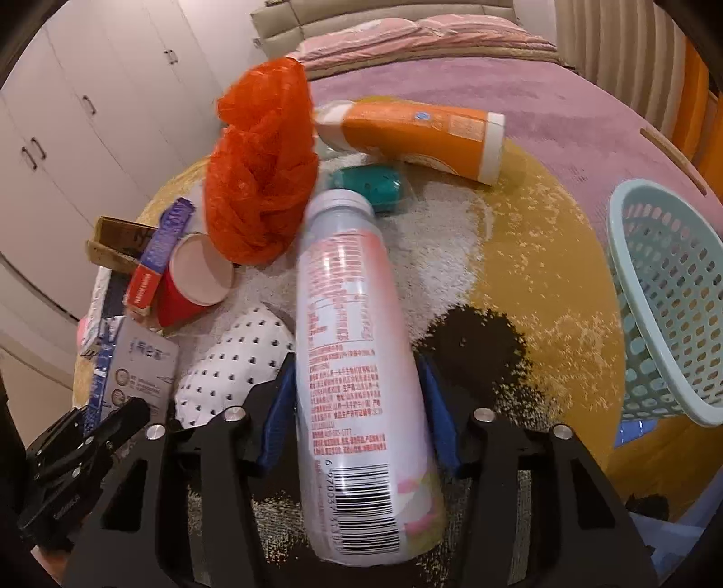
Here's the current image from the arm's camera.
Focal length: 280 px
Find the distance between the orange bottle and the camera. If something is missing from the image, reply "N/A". 15.0 cm
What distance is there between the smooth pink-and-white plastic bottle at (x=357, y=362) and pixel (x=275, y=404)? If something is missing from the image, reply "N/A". 3.2 cm
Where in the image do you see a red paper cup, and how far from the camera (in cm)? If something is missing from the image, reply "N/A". (x=190, y=290), 17.1 cm
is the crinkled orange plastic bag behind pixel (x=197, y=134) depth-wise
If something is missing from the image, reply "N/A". no
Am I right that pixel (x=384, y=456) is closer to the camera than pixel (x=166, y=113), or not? yes
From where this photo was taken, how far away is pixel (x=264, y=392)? 9.1 cm
